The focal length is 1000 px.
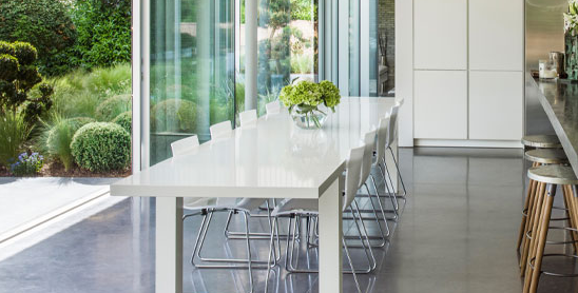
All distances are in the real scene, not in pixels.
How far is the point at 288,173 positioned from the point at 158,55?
4.41 m

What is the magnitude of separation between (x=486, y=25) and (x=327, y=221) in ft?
22.6

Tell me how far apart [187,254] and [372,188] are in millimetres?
2445

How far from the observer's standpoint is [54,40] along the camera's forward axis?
11708 mm

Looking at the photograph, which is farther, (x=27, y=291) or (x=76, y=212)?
(x=76, y=212)

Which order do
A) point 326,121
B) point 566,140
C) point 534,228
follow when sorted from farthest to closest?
point 326,121 > point 534,228 > point 566,140

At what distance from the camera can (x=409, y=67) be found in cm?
1141

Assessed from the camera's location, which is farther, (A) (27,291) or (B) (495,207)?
(B) (495,207)

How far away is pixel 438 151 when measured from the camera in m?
11.2

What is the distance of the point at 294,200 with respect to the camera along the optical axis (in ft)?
19.9

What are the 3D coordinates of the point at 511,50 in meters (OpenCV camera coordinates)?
(2.52, -1.10, 11.21)

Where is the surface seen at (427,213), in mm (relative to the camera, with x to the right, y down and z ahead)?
(1050, 507, 7498)

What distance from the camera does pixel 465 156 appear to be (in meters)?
10.8

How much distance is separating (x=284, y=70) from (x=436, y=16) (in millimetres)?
2055

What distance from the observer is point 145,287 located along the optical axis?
18.2 ft

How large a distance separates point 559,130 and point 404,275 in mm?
1303

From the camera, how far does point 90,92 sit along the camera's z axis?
1137 centimetres

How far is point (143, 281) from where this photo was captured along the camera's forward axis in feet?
18.6

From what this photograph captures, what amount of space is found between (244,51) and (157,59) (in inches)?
113

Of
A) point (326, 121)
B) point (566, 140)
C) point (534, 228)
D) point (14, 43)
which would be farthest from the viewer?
point (14, 43)

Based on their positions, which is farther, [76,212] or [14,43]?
[14,43]

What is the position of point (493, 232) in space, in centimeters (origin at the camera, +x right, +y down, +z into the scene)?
(140, 59, 678)

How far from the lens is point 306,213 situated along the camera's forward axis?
5275mm
